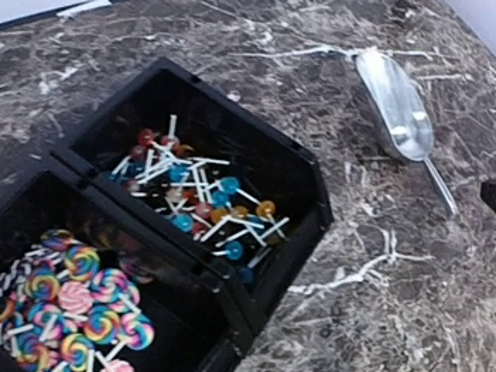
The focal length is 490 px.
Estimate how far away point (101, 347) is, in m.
0.323
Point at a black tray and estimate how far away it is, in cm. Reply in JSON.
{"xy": [273, 166], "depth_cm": 36.0}
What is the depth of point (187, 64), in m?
0.458
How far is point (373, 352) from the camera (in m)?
0.368
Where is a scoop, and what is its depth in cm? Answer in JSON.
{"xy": [404, 130], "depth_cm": 42.9}
